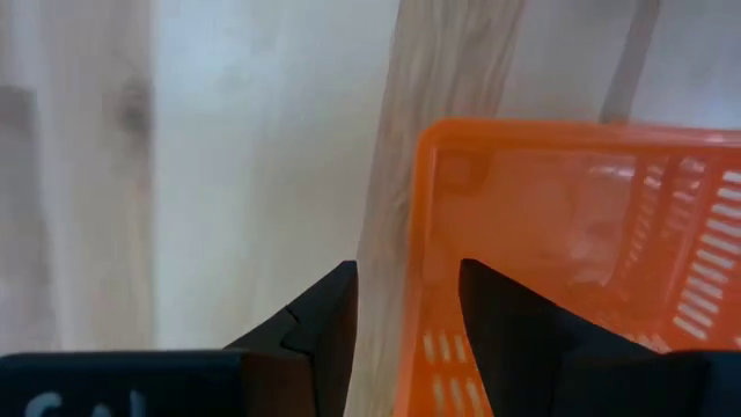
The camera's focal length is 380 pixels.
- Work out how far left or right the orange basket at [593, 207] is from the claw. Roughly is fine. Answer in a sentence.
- The lateral offset of the orange basket from the gripper fingertips is 0.09 m right.
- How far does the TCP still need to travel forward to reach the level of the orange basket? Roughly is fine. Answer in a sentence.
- Looking down the gripper's axis, the fingertips are behind the orange basket by 0.06 m.
